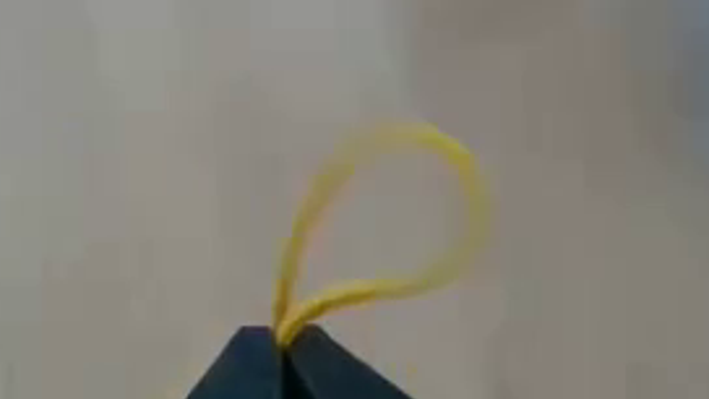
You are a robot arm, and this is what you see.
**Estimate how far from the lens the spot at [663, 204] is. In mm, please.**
269 millimeters

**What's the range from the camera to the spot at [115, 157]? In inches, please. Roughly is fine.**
11 inches

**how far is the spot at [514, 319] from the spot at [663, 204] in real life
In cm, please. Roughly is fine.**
5 centimeters

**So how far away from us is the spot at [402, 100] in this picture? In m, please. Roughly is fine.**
0.27 meters

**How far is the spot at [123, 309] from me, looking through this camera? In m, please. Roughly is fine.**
0.28 meters

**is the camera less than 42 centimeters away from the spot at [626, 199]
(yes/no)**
yes

